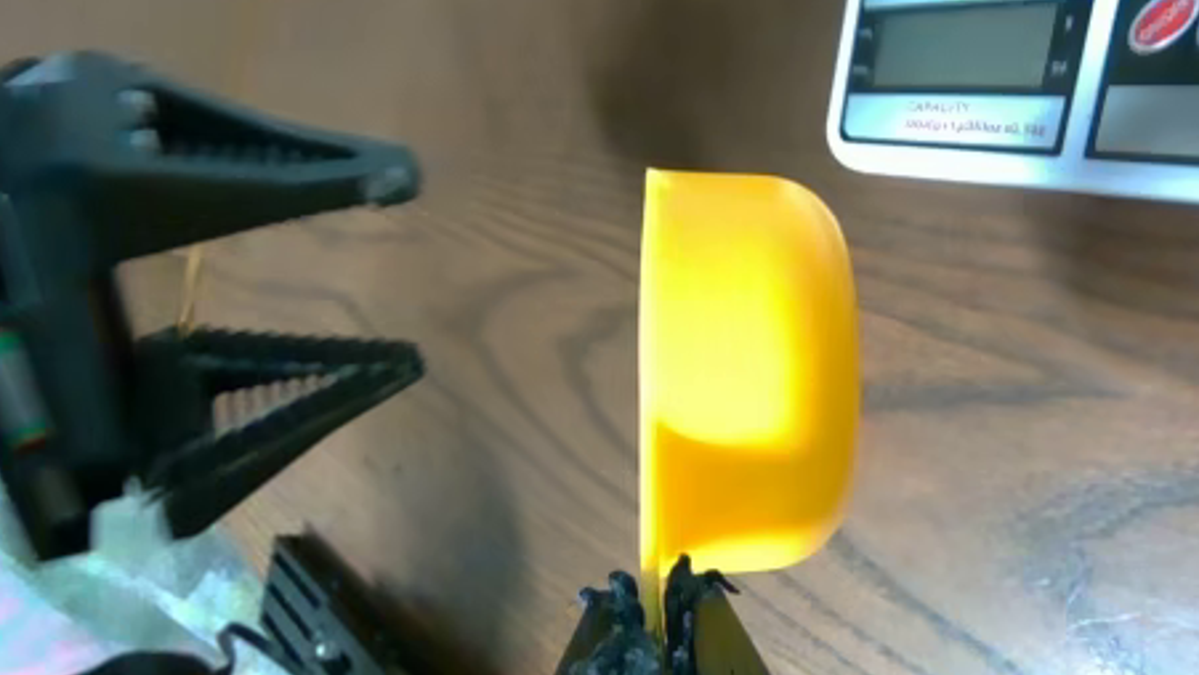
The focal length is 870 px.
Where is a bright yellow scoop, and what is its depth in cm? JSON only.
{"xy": [751, 312], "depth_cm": 10.4}
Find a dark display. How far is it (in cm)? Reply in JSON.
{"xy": [945, 46], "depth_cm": 23.0}
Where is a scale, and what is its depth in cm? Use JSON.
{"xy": [1192, 38], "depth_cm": 18.5}
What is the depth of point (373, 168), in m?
0.198
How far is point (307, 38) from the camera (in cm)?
67.2
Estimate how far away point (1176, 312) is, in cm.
19.7
